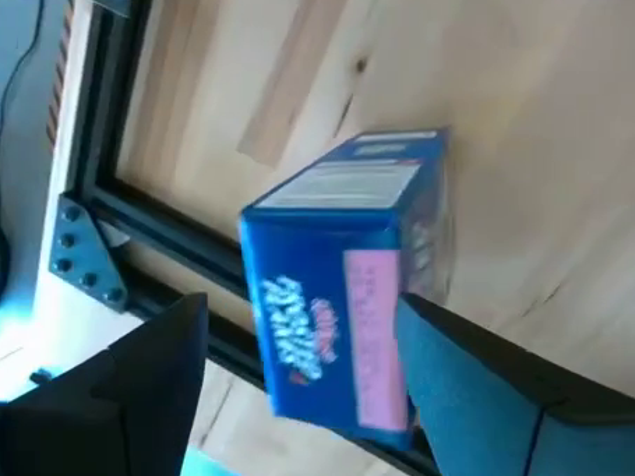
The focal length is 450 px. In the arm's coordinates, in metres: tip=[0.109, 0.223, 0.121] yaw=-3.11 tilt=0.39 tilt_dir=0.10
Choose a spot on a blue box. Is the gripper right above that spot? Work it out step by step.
Blue box: at (345, 231)
Where the gripper would land: (329, 284)
Offset right in the image ≈ 0.004 m
Offset up in the image ≈ 0.017 m
Image right, in the arm's axes = (cos(yaw), sin(yaw)) = (cos(-3.11), sin(-3.11)) = (-1.000, -0.032)
Image up, in the arm's axes = (-sin(yaw), cos(yaw)) = (0.032, -1.000)
Move = offset right * image right + offset up * image up = 0.004 * (-1.000, -0.032) + 0.017 * (0.032, -1.000) = (-0.003, -0.017) m
New position = tip + move = (0.109, 0.223) + (-0.003, -0.017) = (0.106, 0.206) m
Length of the move = sqrt((-0.003)^2 + (-0.017)^2) = 0.017 m
Lined up (within 0.02 m)? 0.017 < 0.02, so yes
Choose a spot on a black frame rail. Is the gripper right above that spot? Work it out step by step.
Black frame rail: at (157, 226)
Where the gripper would land: (329, 284)
Offset right in the image ≈ -0.127 m
Offset up in the image ≈ -0.032 m (measured parallel to the ground, though from here the point appears above the landing spot)
Image right, in the arm's axes = (cos(yaw), sin(yaw)) = (cos(-3.11), sin(-3.11)) = (-1.000, -0.032)
Image up, in the arm's axes = (-sin(yaw), cos(yaw)) = (0.032, -1.000)
Move = offset right * image right + offset up * image up = -0.127 * (-1.000, -0.032) + (-0.032) * (0.032, -1.000) = (0.126, 0.036) m
New position = tip + move = (0.109, 0.223) + (0.126, 0.036) = (0.235, 0.259) m
Length of the move = sqrt(0.126^2 + 0.036^2) = 0.131 m
Lined up (within 0.02 m)? 0.131 >= 0.02, so no
